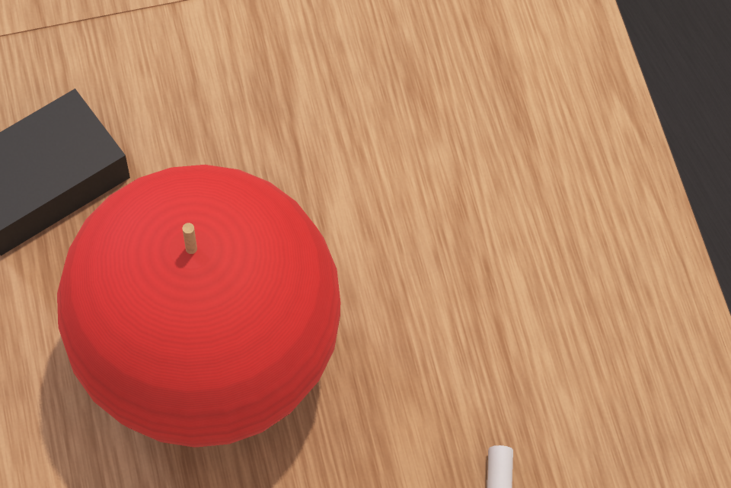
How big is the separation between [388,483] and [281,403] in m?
0.04

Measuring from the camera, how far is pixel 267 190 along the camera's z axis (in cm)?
40.3

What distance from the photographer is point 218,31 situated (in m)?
0.48

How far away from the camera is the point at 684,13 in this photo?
87.14 inches

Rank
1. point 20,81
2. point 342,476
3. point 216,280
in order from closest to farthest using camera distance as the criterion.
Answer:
1. point 216,280
2. point 342,476
3. point 20,81

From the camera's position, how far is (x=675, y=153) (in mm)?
2126

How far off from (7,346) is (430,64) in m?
0.14

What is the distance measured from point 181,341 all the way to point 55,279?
7.7cm

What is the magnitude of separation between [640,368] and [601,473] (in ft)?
0.10

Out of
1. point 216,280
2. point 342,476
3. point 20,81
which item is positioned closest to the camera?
point 216,280

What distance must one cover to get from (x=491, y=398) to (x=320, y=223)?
64 millimetres

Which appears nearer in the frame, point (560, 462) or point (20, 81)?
point (560, 462)

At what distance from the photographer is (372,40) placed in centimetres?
48.0

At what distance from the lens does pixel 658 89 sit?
7.101 feet

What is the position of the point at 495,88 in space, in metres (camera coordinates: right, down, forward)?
(0.035, -0.041, 0.474)

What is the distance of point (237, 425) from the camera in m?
0.40

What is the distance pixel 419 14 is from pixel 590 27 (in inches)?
1.84

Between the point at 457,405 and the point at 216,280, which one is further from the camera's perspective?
the point at 457,405

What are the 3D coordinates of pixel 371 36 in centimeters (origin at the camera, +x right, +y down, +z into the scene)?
(0.2, -5.6, 48.0)

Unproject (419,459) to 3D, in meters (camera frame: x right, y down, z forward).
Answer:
(0.013, 0.052, 0.428)

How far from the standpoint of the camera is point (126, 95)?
47.1cm

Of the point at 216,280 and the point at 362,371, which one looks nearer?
the point at 216,280

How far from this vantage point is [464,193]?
46.0 cm
